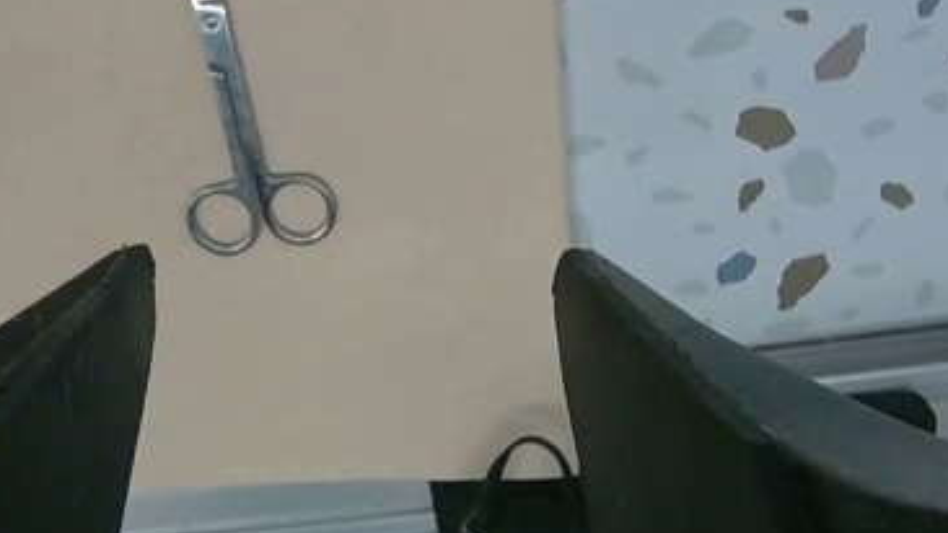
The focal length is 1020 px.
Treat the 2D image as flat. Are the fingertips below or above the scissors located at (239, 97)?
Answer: Below
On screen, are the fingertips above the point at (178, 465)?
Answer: Yes
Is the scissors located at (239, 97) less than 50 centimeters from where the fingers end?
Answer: Yes
